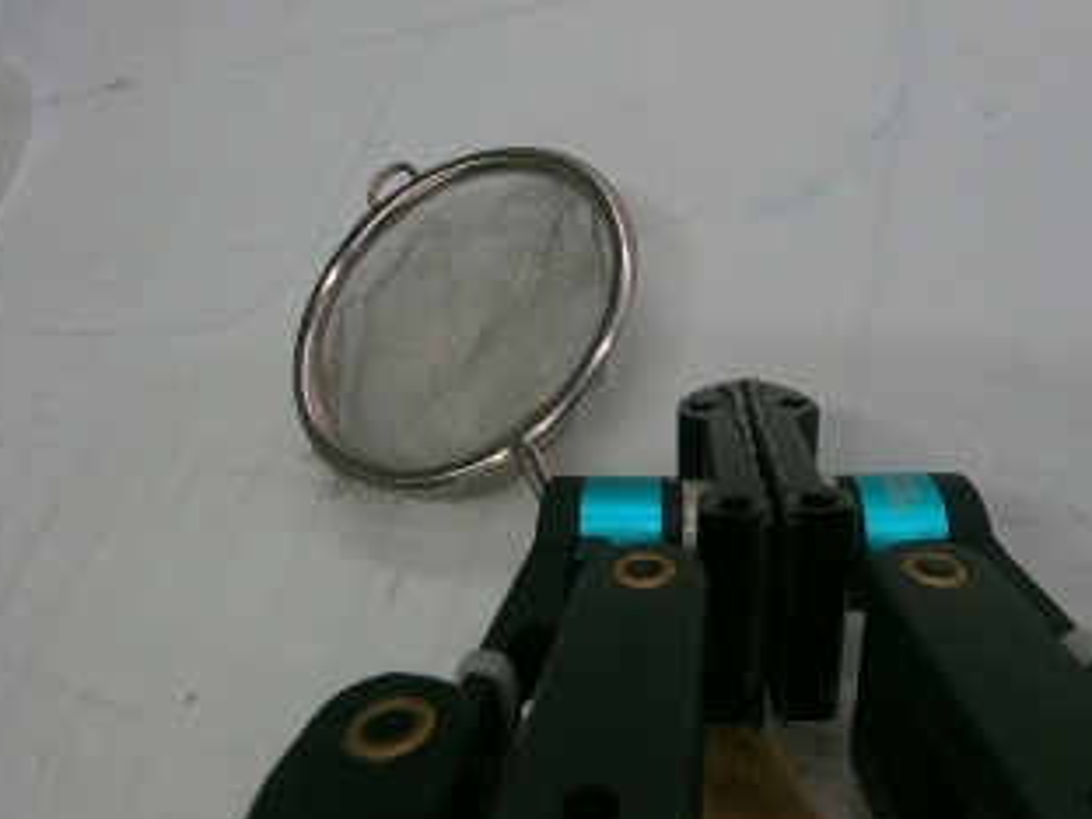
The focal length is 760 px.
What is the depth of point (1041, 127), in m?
0.124
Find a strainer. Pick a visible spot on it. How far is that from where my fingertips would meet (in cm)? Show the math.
Where the fingertips would meet: at (720, 463), depth: about 11.2 cm
Strainer: at (467, 306), depth: about 13.3 cm
Ahead = object depth - fingertip depth = 13.3 - 11.2 = 2.1 cm
Right of the fingertips: about -4.3 cm
Down from the fingertips: about -2.6 cm
Total distance = sqrt(ahead^2 + right^2 + down^2) = sqrt(2.1^2 + (-4.3)^2 + (-2.6)^2) = 5.4 cm
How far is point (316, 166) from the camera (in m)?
0.199
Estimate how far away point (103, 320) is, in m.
0.204
